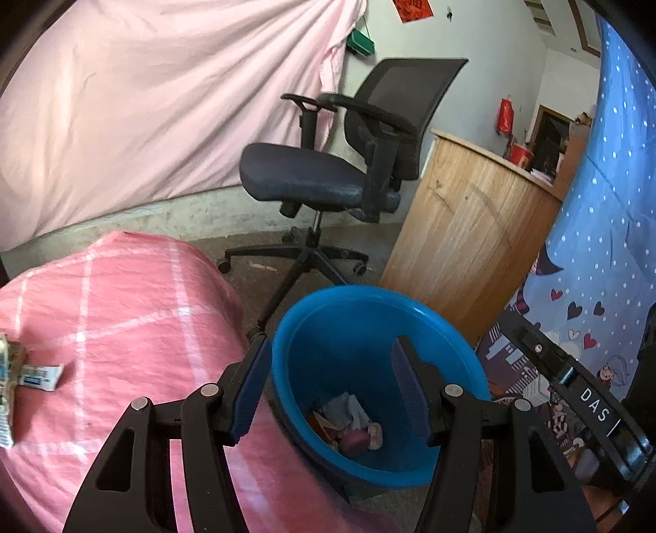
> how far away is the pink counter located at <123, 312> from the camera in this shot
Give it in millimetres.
approximately 162 mm
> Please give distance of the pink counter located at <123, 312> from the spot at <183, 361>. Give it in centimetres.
approximately 8.1 cm
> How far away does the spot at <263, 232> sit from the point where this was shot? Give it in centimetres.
approximately 129.7 cm
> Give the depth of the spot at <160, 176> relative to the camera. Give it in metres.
approximately 0.788 m
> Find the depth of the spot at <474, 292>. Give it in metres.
approximately 0.563 m
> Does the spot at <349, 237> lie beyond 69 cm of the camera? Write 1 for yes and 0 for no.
1
